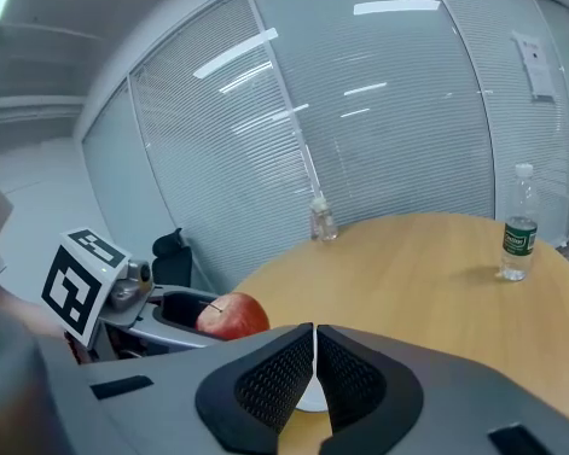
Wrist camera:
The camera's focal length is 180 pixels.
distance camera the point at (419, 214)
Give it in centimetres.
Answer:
64 centimetres
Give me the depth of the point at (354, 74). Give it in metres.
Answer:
0.70 metres
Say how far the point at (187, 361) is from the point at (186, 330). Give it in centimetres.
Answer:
10 centimetres
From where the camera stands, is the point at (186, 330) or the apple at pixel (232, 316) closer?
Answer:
The point at (186, 330)
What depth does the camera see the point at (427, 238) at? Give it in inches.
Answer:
18 inches
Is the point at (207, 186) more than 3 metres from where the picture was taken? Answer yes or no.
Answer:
No
